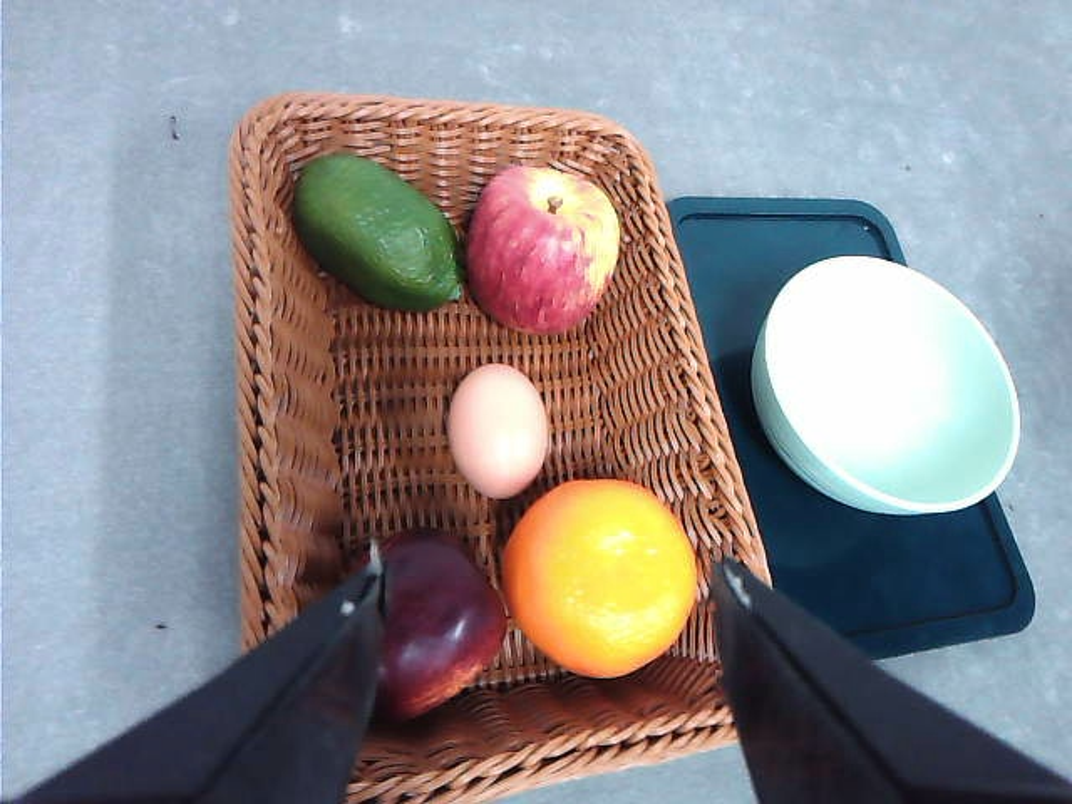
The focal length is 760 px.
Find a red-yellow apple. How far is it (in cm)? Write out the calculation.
Location: (545, 233)
Edge pixels: (521, 329), (560, 172)
Size in pixels = √((560 - 521)² + (329 - 172)²) = 162 px
Physical size ≈ 7.5 cm
Distance = focal length · physical size / size in pixels = 760 · 7.5 / 162 = 35.2 cm
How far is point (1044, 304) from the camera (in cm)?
51.5
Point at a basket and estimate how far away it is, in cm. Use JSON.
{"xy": [347, 381], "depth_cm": 35.3}
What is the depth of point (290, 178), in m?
0.35
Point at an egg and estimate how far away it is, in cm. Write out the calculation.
Location: (496, 419)
Edge pixels: (497, 364), (497, 498)
Size in pixels = 498 - 364 = 134 px
Physical size ≈ 6.0 cm
Distance = focal length · physical size / size in pixels = 760 · 6.0 / 134 = 34.0 cm
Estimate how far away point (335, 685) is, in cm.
10.0
